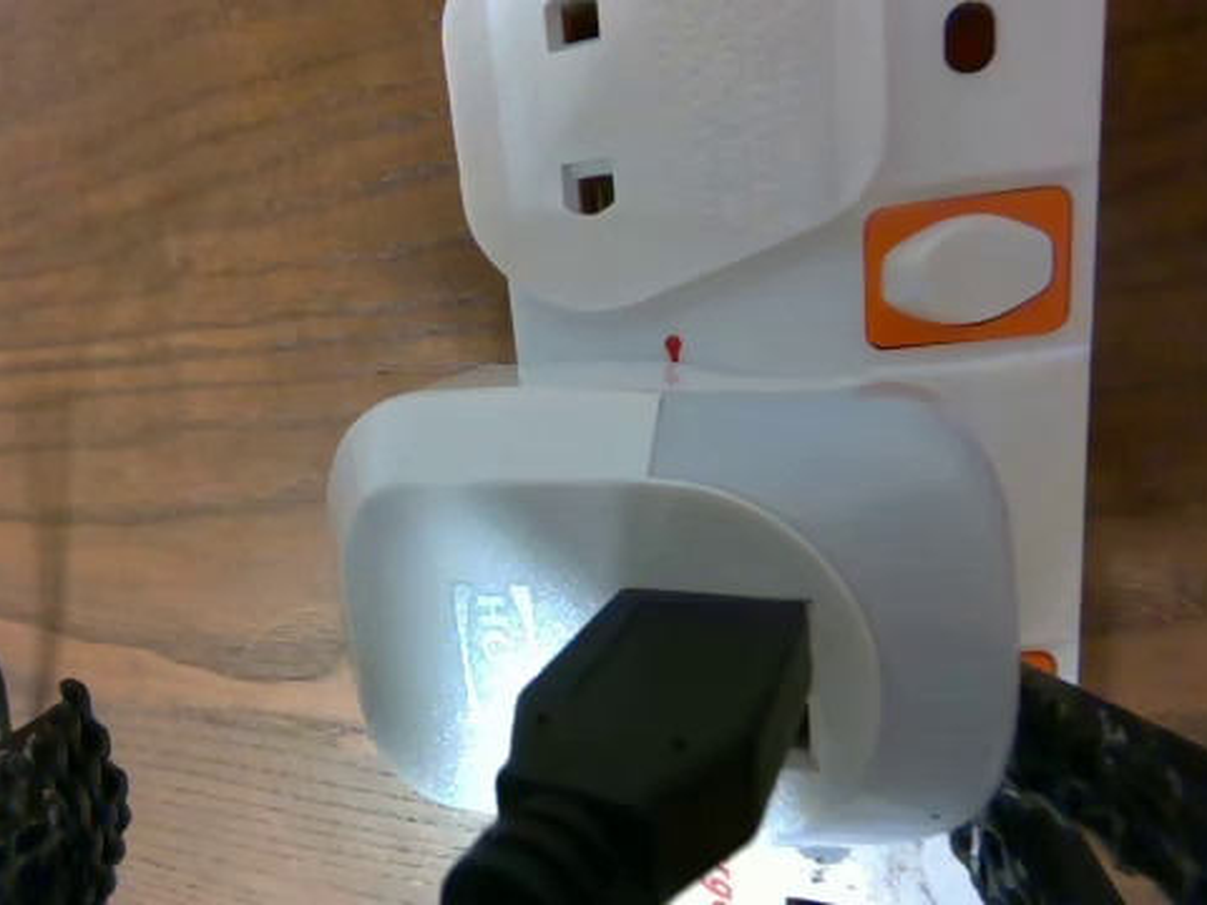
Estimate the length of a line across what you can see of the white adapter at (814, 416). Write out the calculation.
Actual size ≈ 7.7 cm
Endpoints: (392, 399), (1085, 427)
Size in the image = √((1085 − 392)² + (427 − 399)²) = 694 px
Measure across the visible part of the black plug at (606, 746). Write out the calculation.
Actual size ≈ 1.6 cm
Endpoints: (520, 711), (762, 809)
Size in the image = √((762 − 520)² + (809 − 711)²) = 261 px
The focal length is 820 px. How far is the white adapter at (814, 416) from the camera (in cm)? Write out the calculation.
Distance from the camera = focal length × actual size ÷ size in the image = 820 × 7.7 ÷ 694 = 9.1 cm
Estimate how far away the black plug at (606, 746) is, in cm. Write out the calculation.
Distance from the camera = focal length × actual size ÷ size in the image = 820 × 1.6 ÷ 261 = 5.0 cm
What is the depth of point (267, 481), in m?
0.162
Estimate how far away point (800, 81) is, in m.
0.083
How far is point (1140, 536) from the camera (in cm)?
10.7
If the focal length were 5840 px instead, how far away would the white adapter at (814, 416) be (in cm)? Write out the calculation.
Distance from the camera = focal length × actual size ÷ size in the image = 5840 × 7.7 ÷ 694 = 64.8 cm
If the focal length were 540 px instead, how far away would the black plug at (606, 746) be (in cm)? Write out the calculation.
Distance from the camera = focal length × actual size ÷ size in the image = 540 × 1.6 ÷ 261 = 3.3 cm
